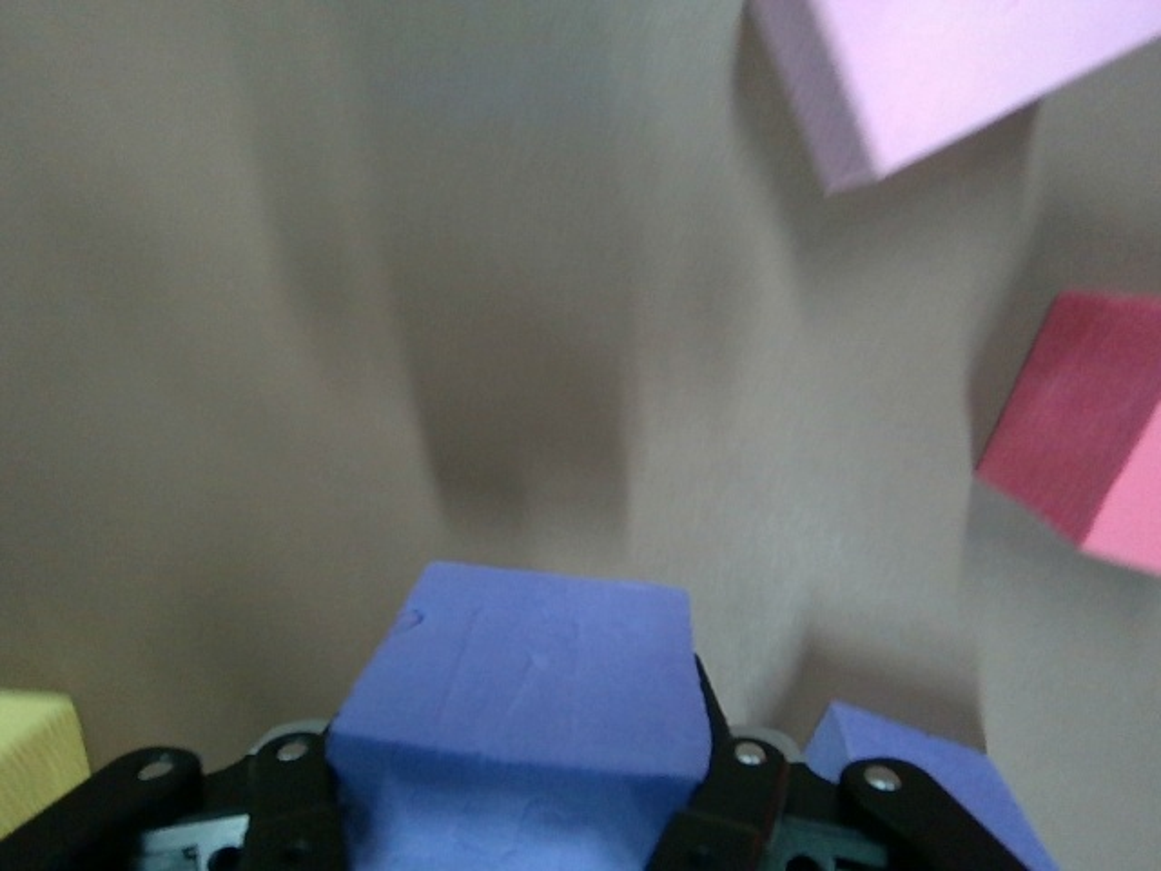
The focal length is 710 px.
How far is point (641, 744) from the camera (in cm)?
10.8
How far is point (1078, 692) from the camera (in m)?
0.23
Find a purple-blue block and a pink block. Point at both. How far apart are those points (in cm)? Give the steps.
Purple-blue block: pixel (521, 726), depth ≈ 11.0 cm
Pink block: pixel (1074, 449), depth ≈ 17.5 cm
Offset in the image plane ≈ 14.0 cm
Depth offset = 17.5 − 11.0 = 6.5 cm
Distance = √(offset in the image plane² + depth offset²) = √(14.0² + 6.5²) = 15.4 cm
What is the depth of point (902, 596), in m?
0.23
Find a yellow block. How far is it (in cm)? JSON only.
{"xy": [42, 748], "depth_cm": 27.2}
